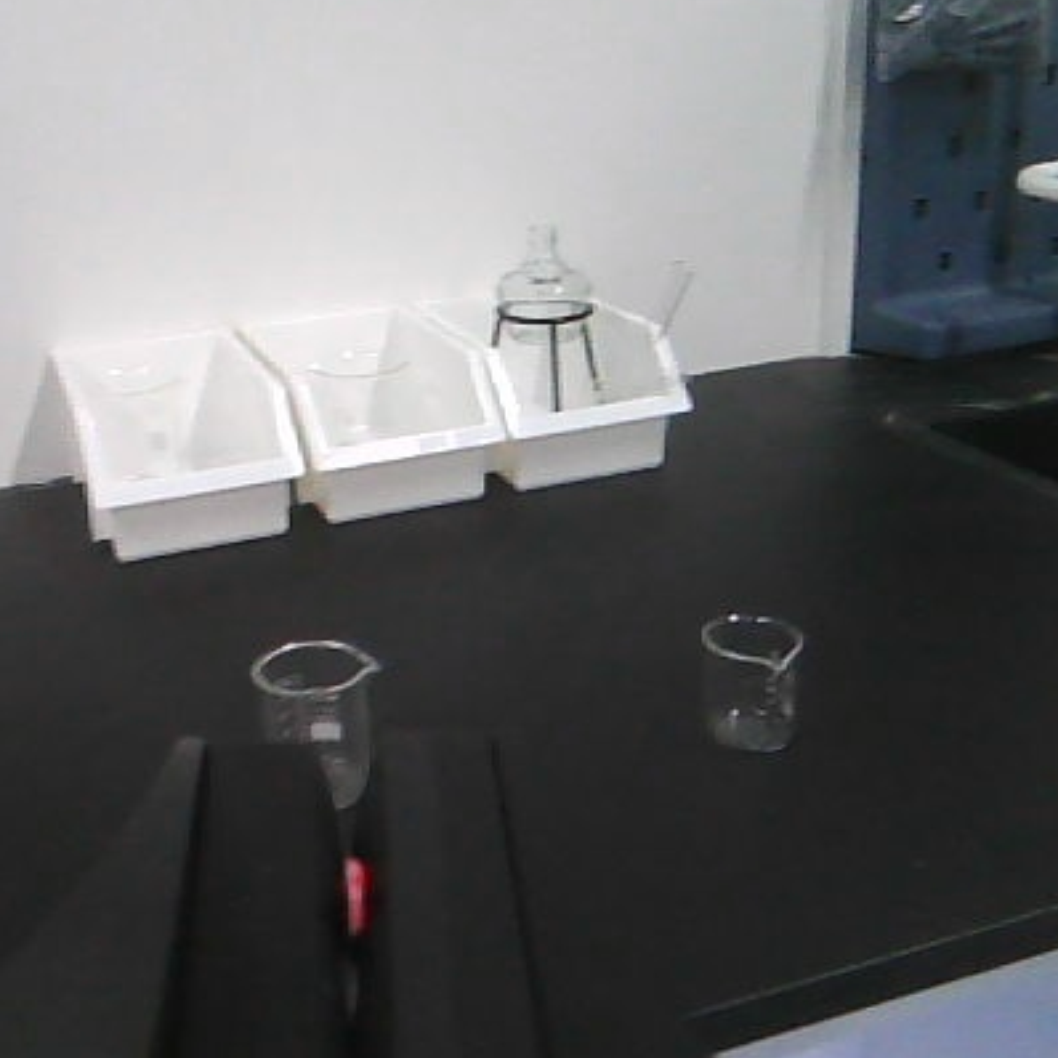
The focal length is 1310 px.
Planning a pinch grasp on the white bin at (184, 434): how wide is it, in cm? Number only.
15.1
